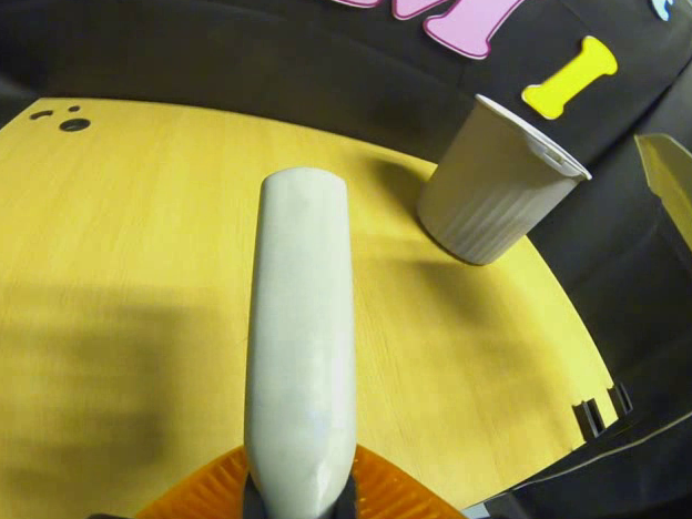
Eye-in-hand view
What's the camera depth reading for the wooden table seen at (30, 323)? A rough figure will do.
About 0.20 meters

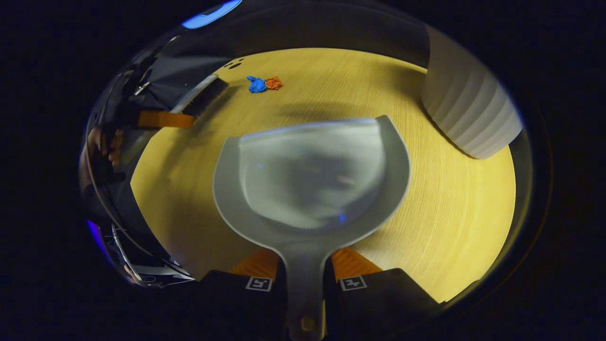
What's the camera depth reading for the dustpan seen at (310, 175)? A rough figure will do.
About 0.15 meters

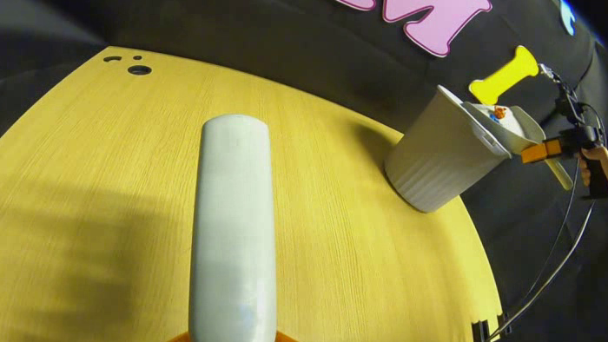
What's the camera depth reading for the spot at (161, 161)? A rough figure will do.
About 0.35 meters

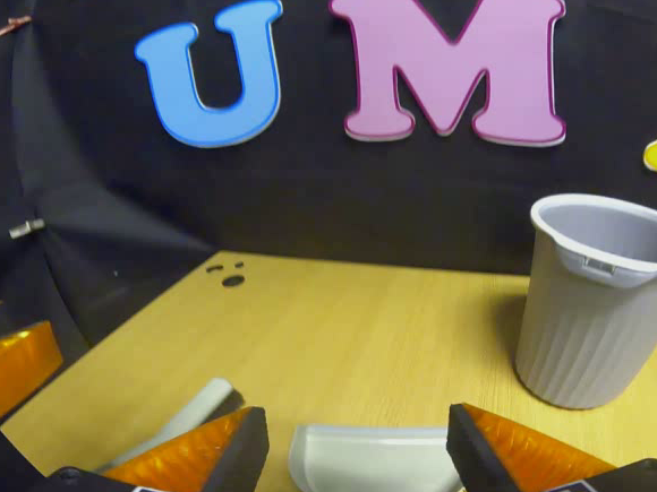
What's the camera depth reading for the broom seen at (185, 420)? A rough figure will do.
About 0.34 meters

